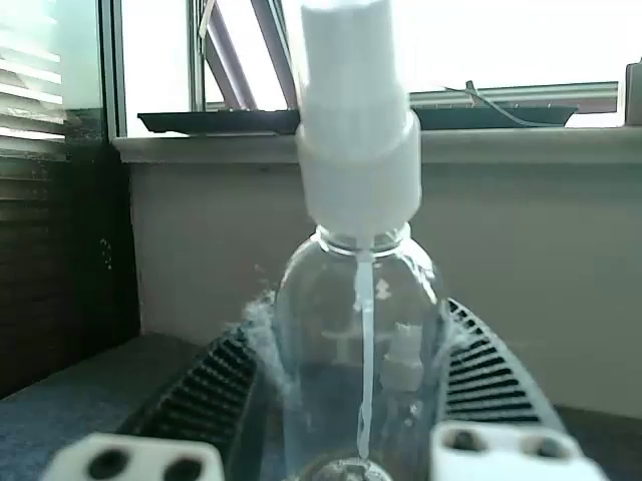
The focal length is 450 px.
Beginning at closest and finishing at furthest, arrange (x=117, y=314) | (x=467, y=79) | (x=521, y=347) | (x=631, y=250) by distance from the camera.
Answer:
(x=631, y=250) → (x=521, y=347) → (x=117, y=314) → (x=467, y=79)

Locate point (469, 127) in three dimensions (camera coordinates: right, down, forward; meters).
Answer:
(0.137, -0.103, 0.415)

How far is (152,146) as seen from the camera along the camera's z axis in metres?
0.56

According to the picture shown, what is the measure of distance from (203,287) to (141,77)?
35.0cm

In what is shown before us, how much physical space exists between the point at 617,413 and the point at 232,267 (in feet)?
1.41

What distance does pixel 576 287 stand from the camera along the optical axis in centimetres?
41.3

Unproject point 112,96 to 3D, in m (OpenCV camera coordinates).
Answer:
(-0.287, -0.198, 0.629)

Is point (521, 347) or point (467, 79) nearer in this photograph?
point (521, 347)

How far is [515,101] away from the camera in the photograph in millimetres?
791

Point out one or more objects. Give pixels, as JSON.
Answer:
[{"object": "held bottle", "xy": [356, 342]}]

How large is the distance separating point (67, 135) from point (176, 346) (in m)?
0.30

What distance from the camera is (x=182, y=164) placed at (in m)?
0.57

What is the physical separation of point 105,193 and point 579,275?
0.57 metres

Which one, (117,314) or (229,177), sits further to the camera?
(117,314)

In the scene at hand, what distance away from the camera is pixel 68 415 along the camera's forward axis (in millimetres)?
426

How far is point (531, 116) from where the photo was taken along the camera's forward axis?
1.303 feet

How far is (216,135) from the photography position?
0.51 metres

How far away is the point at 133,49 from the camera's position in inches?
26.70
